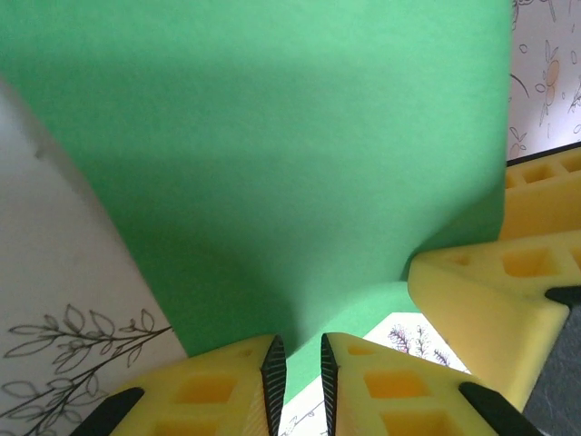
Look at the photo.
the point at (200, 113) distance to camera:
6 centimetres
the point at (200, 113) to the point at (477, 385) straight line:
7 centimetres
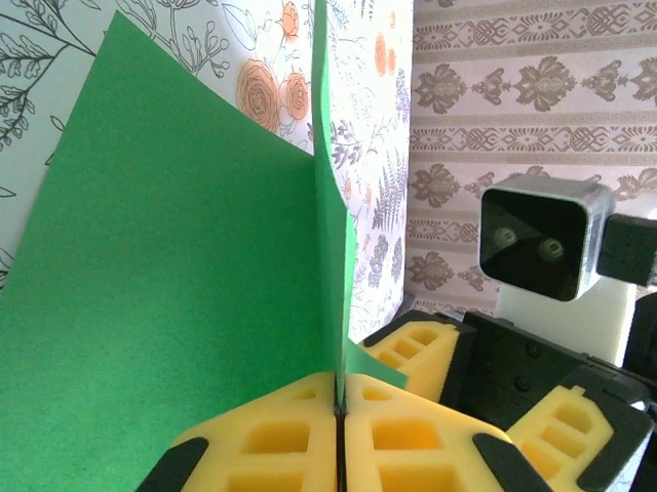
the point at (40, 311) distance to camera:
11 centimetres
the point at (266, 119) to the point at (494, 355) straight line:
16 centimetres
